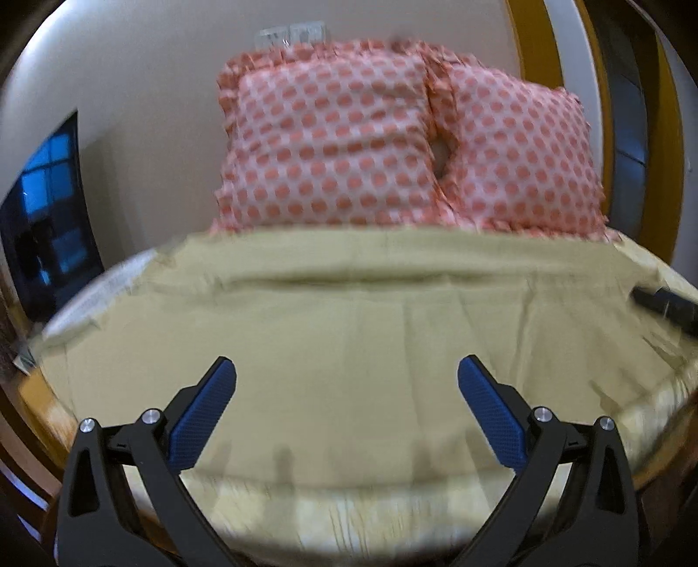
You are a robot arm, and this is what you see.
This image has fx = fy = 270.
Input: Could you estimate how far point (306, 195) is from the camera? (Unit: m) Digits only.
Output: 0.471
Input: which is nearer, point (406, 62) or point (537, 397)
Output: point (537, 397)
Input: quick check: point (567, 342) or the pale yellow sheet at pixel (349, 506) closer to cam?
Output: pale yellow sheet at pixel (349, 506)
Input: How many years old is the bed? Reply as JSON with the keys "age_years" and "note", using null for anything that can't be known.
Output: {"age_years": null, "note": "The bed's age can't be told from the photo."}
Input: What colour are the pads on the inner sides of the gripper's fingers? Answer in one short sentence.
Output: The pads are blue.
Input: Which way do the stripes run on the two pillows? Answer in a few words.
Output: No stripes; they have polka dots.
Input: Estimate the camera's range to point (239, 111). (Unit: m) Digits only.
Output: 0.462
